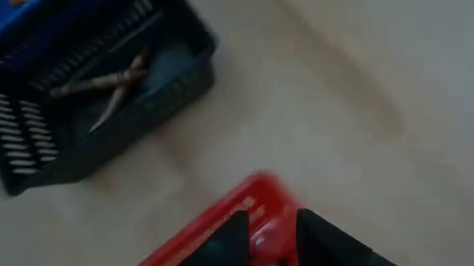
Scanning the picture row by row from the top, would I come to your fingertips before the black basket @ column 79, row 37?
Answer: no
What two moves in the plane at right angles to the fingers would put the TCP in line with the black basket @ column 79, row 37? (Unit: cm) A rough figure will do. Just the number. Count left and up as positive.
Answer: [13, 6]
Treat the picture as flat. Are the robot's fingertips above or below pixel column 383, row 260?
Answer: above
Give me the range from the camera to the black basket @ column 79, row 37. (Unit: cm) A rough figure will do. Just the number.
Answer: 24
